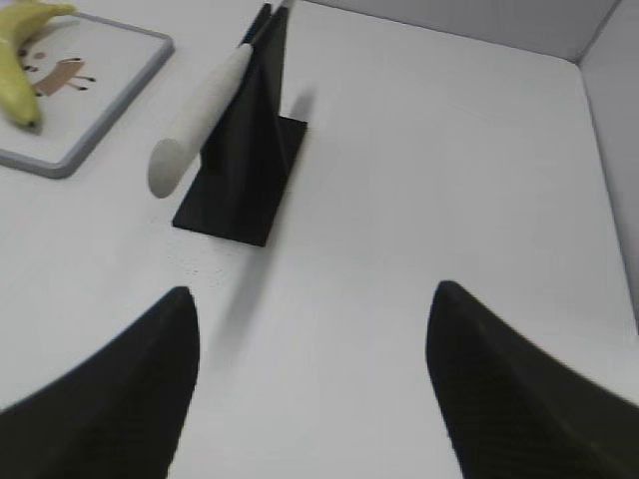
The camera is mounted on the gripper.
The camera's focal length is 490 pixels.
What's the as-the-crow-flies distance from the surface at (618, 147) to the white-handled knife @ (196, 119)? It's about 443 mm.
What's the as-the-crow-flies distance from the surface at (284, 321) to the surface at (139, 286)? It's about 109 mm.
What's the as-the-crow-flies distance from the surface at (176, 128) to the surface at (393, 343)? It's about 212 mm.
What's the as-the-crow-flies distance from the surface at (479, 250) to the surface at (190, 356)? It's about 349 mm.
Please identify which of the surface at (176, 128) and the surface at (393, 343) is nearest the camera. Pretty sure it's the surface at (176, 128).
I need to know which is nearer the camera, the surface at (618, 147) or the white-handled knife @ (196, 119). That's the white-handled knife @ (196, 119).
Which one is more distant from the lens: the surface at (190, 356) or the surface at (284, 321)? The surface at (284, 321) is the more distant one.
